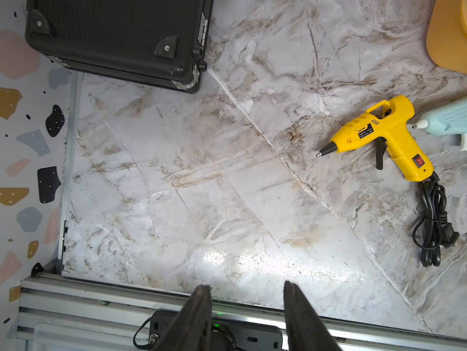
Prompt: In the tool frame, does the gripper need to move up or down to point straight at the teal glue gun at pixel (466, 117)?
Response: up

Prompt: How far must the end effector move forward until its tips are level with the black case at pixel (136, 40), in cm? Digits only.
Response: 22

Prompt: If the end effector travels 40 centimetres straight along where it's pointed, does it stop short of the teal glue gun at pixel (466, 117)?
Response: No.

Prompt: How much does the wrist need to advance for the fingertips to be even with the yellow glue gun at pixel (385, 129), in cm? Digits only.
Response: 20

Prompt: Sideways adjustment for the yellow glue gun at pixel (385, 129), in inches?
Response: right: 7

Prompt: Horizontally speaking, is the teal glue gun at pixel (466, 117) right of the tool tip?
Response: Yes.

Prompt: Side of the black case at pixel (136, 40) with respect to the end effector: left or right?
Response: left

